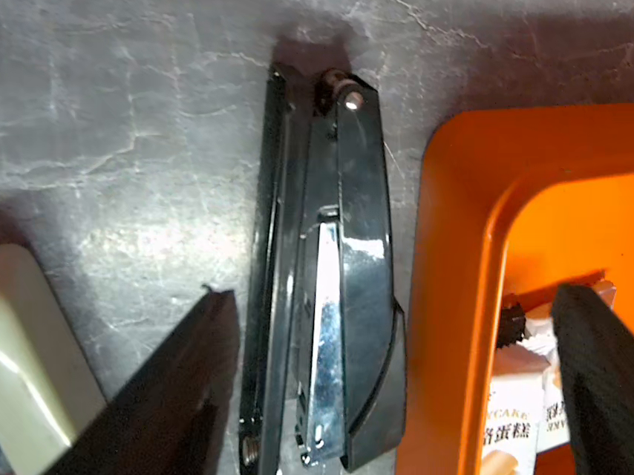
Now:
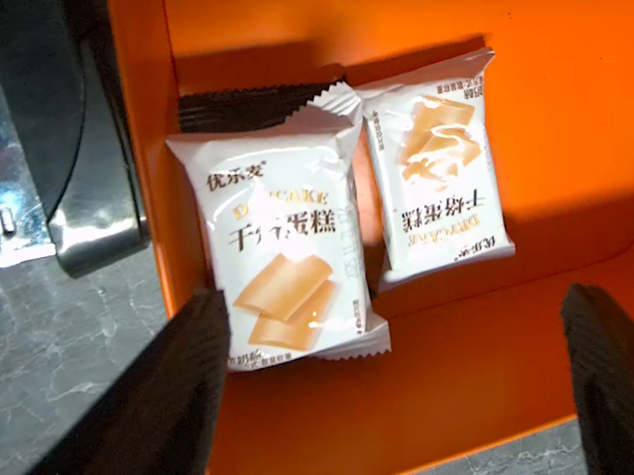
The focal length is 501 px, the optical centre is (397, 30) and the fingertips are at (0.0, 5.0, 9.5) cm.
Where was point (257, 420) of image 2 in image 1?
out of view
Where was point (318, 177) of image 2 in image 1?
[527, 401]
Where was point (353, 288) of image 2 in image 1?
[527, 474]
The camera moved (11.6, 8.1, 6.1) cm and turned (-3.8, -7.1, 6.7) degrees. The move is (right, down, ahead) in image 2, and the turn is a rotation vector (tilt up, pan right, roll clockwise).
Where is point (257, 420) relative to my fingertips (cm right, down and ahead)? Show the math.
Same point in image 1: out of view, so can't triangulate
Depth ≈ 15.4 cm
Right of the camera ≈ -4.3 cm
Down from the camera ≈ 11.3 cm
Offset = (right, down, depth) − fingertips = (-4.3, 11.3, 15.4) − (0.0, 5.0, 9.5) = (-4.3, 6.3, 5.9) cm
Would closing now pinch that exact spot? no
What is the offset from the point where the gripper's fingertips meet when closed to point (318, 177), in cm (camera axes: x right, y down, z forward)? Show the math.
Same point in image 1: (527, 401)
Lens distortion: small
Corrected for the turn = (527, 401) rotated by (3.8, 7.1, -6.7) degrees = (629, 346)
Shift in x = 629 − 318 = 311 px
Pixels from centre = 629 − 397 = 232 px
Depth = (focal length × move right − pixels from centre × move ahead) / shift = (501 × 11.6 − 232 × 6.1) / 311 = (5811.6 − 1415.2) / 311 = 4396.4 / 311 = 14.1 cm
Right of the camera ≈ -2.2 cm
Down from the camera ≈ 3.9 cm
Offset = (right, down, depth) − fingertips = (-2.2, 3.9, 14.1) − (0.0, 5.0, 9.5) = (-2.2, -1.1, 4.6) cm
Would closing now pinch that exact spot? no
